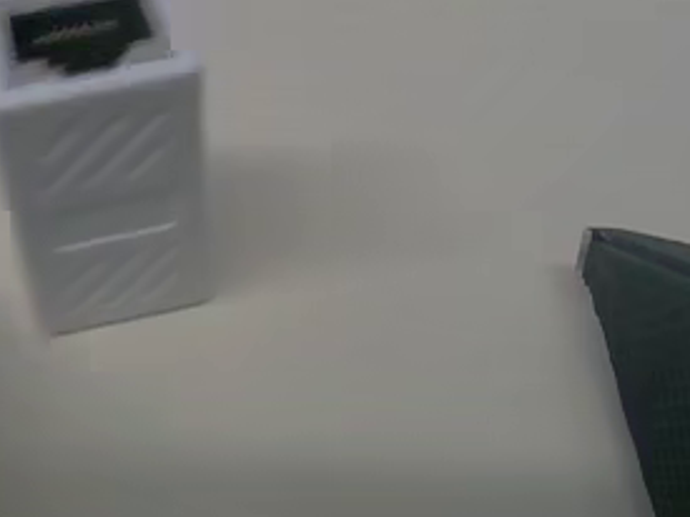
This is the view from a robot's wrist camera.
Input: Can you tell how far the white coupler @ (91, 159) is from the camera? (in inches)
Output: about 3.7 inches
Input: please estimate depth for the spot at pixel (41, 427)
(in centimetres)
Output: about 10.3 centimetres
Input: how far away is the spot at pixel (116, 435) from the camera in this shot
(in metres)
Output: about 0.104 metres
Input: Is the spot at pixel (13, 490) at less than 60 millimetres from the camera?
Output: no
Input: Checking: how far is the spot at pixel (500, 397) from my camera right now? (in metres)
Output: about 0.111 metres
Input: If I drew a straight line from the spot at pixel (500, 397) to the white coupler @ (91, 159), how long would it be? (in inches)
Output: about 2.0 inches
